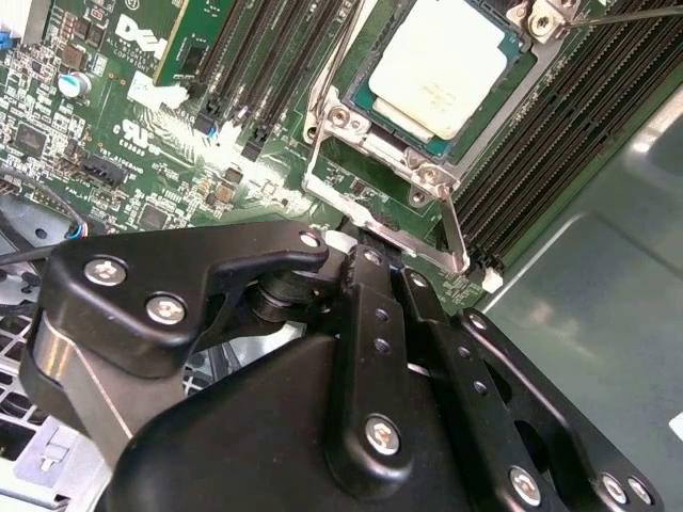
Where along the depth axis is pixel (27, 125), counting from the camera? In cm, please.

~17.7 cm

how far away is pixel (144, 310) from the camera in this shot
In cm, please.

~6.6 cm

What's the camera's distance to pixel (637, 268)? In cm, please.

~15.5 cm

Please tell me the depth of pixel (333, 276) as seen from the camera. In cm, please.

~11.5 cm

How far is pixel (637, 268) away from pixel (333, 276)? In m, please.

~0.118 m

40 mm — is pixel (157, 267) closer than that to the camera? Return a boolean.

False

